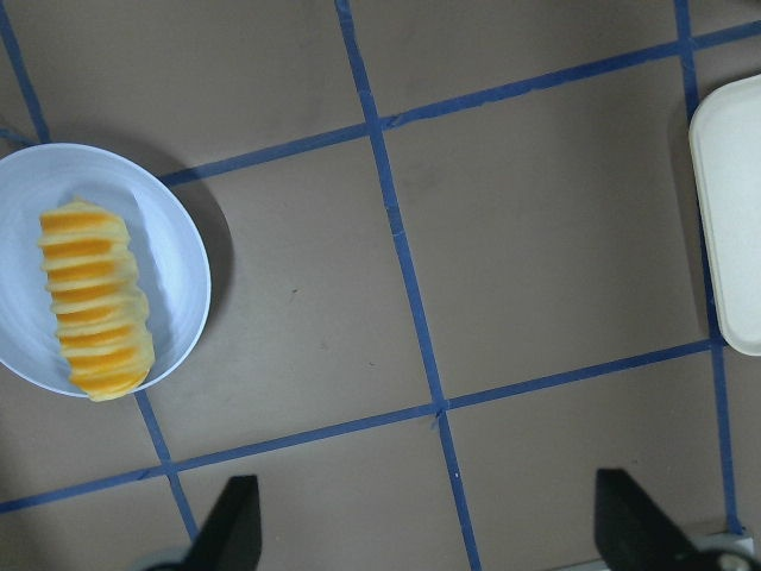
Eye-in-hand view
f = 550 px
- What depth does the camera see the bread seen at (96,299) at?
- 15.9 inches or so.
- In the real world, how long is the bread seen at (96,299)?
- around 6.1 inches
